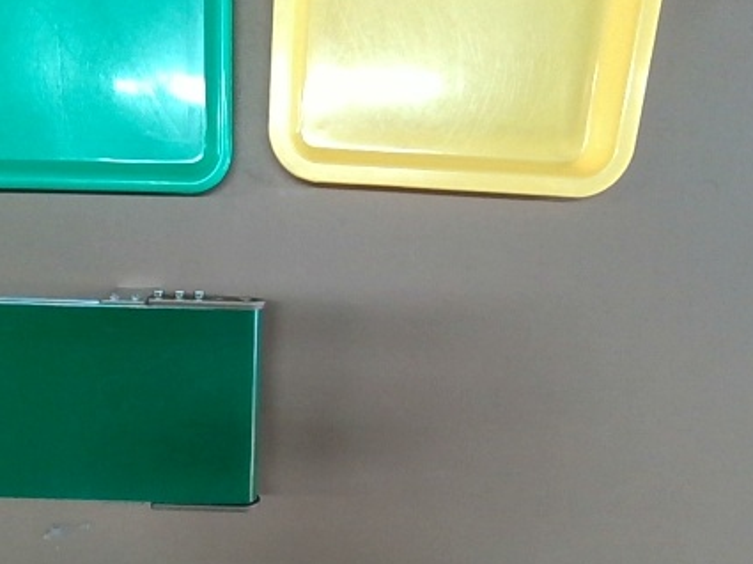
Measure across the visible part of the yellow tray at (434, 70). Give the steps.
True size ≈ 26.6 cm
Opposite edges: (271, 73), (647, 73)
Size in pixels = 647 - 271 = 376 px
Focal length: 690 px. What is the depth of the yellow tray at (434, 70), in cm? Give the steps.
Distance from the camera = focal length · true size / size in pixels = 690 · 26.6 / 376 = 48.8 cm
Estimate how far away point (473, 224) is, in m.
0.533
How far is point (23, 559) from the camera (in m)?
0.612
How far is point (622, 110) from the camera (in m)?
0.491
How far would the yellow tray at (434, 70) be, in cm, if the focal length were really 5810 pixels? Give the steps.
Distance from the camera = focal length · true size / size in pixels = 5810 · 26.6 / 376 = 411.0 cm
